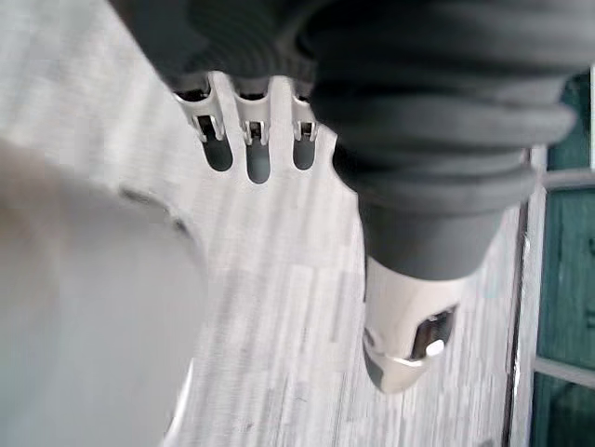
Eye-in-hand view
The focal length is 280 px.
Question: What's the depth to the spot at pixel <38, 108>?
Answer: About 17.2 in from the camera.

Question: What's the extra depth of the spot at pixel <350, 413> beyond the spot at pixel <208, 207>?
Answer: Roughly 11.7 in.

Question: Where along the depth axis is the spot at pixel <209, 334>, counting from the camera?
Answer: I'd say 24.7 in.

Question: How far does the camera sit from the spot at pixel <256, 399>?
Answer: 27.9 in from the camera.

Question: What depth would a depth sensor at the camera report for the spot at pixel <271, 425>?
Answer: Depth: 29.1 in.

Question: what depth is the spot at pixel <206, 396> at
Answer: Approximately 24.7 in.

